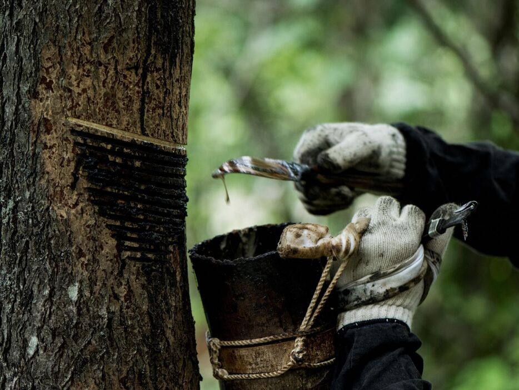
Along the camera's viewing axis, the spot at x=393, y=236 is 95.2 centimeters out.
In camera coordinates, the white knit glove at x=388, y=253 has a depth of 94.4 centimeters.
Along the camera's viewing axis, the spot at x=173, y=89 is 95.9 centimeters out.
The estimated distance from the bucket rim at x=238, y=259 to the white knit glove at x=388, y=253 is 16.7 centimeters.
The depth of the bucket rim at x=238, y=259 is 93.1 centimeters.
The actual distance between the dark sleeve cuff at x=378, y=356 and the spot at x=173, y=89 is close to 37.1 centimeters.
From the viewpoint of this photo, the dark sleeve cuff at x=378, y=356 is 91.8 centimeters away.
